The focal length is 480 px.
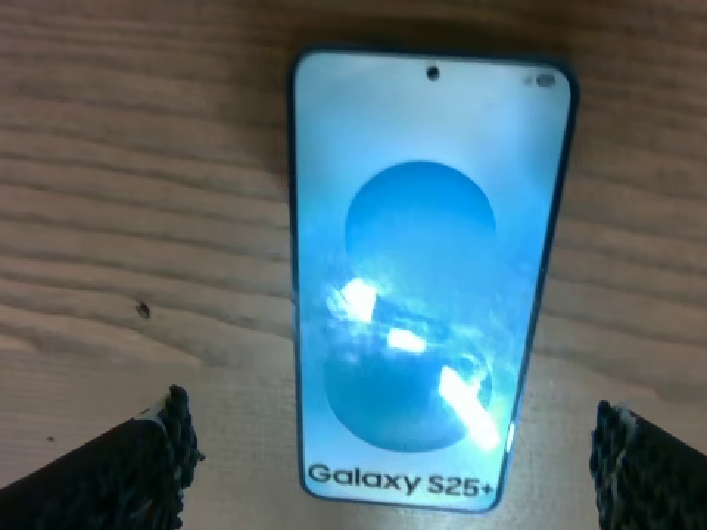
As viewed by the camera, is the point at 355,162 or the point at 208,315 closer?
the point at 355,162

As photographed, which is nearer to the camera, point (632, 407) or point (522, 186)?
point (522, 186)

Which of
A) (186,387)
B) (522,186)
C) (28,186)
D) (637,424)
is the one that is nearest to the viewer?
(637,424)

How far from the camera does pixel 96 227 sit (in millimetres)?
158

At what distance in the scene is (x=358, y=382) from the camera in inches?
6.19

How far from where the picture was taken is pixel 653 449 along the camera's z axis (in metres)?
0.07

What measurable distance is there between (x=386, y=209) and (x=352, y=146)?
19 mm

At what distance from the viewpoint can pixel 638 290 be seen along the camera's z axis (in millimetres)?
142

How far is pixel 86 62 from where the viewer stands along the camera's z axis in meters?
0.14

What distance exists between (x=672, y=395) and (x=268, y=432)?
0.14m

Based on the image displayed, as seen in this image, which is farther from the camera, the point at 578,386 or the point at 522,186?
the point at 578,386

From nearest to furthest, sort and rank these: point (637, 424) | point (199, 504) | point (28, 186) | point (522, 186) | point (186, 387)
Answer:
point (637, 424), point (522, 186), point (28, 186), point (186, 387), point (199, 504)

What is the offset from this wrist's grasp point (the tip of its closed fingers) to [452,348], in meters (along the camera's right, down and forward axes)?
(0.023, -0.008, 0.053)

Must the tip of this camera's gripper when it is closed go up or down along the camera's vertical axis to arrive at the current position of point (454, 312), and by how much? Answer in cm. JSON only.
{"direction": "up", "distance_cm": 1.9}

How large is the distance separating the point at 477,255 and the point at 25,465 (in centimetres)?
20.0

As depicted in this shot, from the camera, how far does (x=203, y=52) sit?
0.13m

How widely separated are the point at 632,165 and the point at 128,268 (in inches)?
6.24

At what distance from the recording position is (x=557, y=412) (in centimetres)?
16.3

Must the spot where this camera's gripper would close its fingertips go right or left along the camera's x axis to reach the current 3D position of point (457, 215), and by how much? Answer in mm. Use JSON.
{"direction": "right", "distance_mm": 21}

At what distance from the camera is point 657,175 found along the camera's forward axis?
0.13 metres

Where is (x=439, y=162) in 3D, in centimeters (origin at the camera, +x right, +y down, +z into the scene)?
(2.3, -2.7, 12.6)

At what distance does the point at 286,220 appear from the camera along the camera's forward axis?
149 mm

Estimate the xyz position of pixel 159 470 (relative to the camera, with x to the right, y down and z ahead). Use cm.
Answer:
(-3.5, 3.7, 9.0)

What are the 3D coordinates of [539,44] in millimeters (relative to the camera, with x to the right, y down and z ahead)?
(49, -58, 121)

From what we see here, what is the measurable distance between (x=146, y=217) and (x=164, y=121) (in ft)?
0.10

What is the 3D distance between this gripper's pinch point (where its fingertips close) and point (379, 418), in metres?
0.07

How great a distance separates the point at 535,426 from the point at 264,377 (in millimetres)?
99
